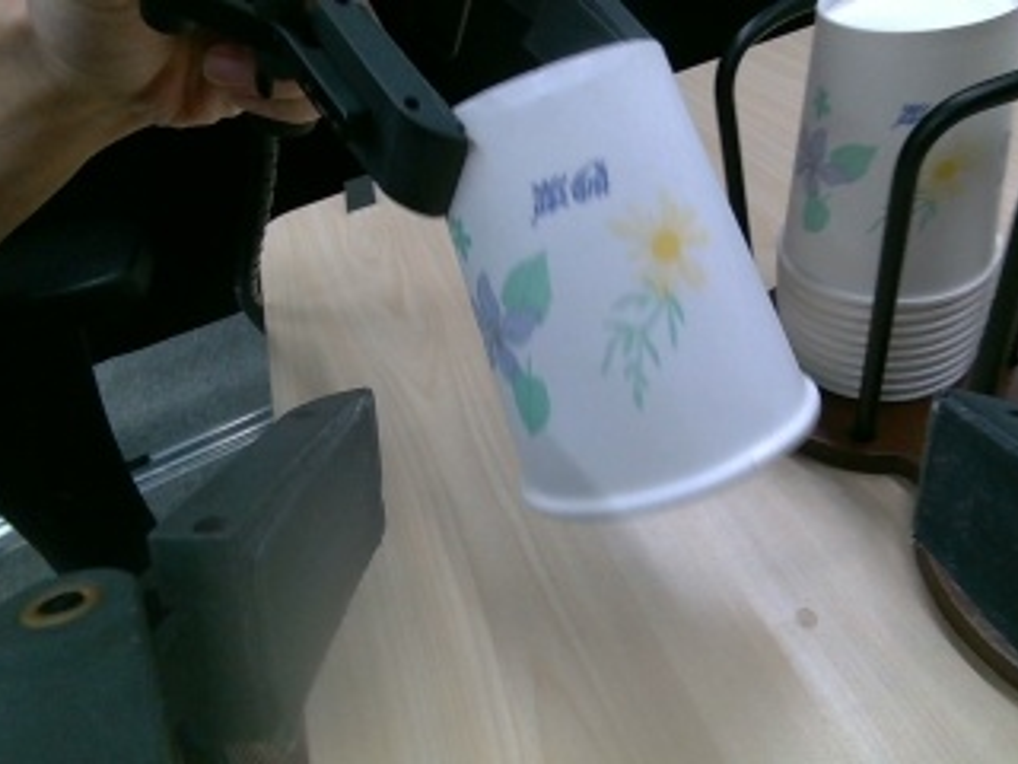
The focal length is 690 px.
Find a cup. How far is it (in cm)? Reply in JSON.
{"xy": [656, 389], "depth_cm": 13.2}
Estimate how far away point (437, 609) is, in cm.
23.1
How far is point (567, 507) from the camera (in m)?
0.142
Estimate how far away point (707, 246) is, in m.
0.133
